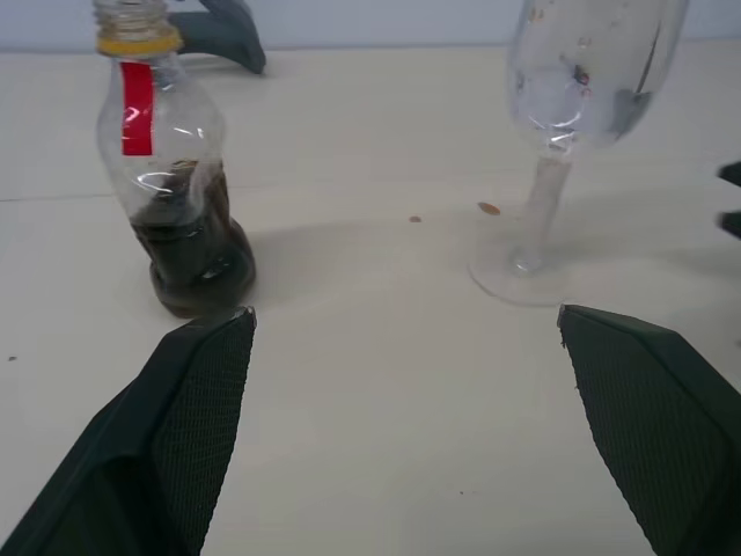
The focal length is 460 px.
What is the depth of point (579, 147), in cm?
22.1
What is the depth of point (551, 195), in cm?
25.9
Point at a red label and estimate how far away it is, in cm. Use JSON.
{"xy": [137, 74], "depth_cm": 18.4}
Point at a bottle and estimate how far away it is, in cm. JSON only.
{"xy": [160, 126], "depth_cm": 19.3}
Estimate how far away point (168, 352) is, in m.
0.073
